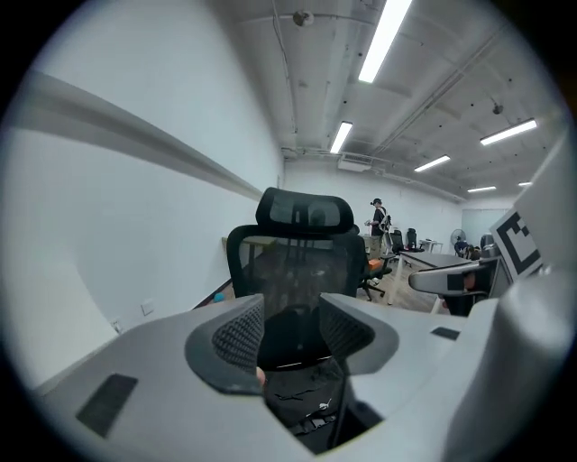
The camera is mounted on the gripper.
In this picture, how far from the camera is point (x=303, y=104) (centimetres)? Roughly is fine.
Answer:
206
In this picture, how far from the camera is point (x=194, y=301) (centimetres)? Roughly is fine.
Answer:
108
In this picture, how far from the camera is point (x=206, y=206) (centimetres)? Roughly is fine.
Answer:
121
